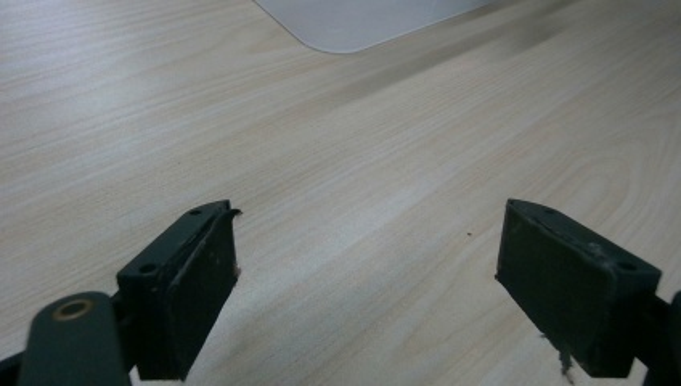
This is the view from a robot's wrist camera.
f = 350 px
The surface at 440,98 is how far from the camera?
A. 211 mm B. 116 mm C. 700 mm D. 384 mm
A.
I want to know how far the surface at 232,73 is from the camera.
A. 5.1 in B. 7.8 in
B.
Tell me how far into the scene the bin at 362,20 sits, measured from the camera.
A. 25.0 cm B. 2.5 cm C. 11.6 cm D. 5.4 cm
A.
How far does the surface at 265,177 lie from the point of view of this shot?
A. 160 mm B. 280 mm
A.
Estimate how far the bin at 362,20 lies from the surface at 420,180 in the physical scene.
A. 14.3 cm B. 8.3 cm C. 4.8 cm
A.
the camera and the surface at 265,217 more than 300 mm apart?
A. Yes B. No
B.
